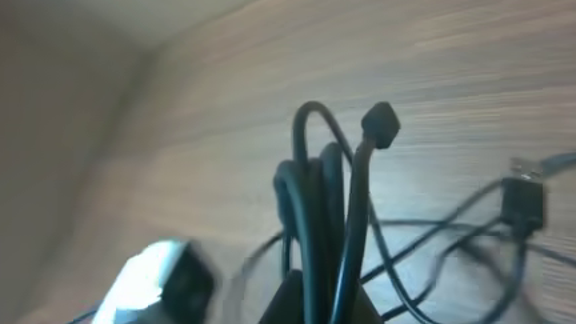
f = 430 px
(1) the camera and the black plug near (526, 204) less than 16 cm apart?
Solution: no
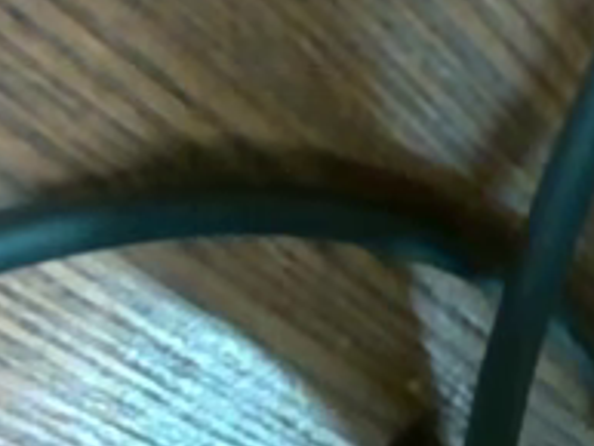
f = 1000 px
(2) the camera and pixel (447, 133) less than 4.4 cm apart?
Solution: no
